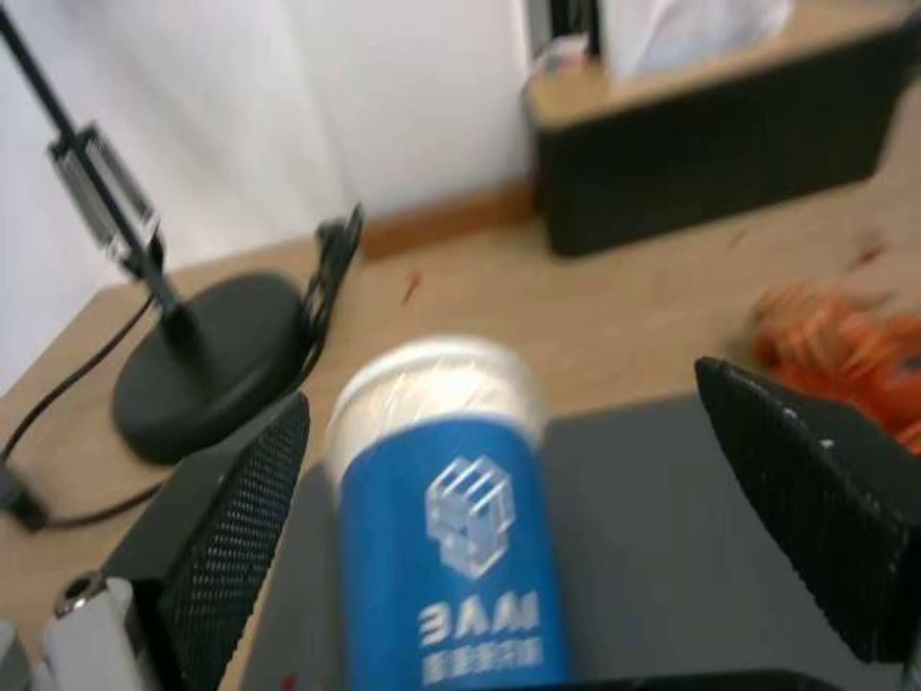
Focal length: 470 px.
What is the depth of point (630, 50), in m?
0.330
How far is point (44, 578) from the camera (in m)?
0.287
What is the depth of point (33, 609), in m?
0.274
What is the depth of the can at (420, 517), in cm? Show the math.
Physical size: about 7.8 cm
Opposite edges: (339, 525), (544, 506)
Size in pixels = sqrt((544 - 339)^2 + (525 - 506)^2) = 206 px
Depth = focal length * physical size / size in pixels = 470 * 7.8 / 206 = 17.8 cm
